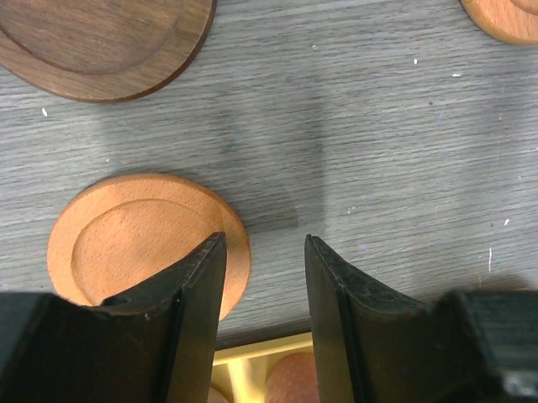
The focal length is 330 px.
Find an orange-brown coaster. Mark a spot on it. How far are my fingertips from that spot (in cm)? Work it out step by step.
Where the fingertips would meet: at (264, 240), depth ≈ 14.9 cm
Orange-brown coaster: at (133, 224), depth ≈ 14.1 cm
Ahead = object depth - fingertip depth = 14.1 - 14.9 = -0.8 cm
Right of the fingertips ≈ -5.6 cm
Down from the fingertips ≈ -0.8 cm
Total distance = √(ahead² + right² + down²) = √((-0.8)² + (-5.6)² + (-0.8)²) = 5.7 cm
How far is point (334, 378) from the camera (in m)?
0.084
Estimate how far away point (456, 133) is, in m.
0.156
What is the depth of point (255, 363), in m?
0.188
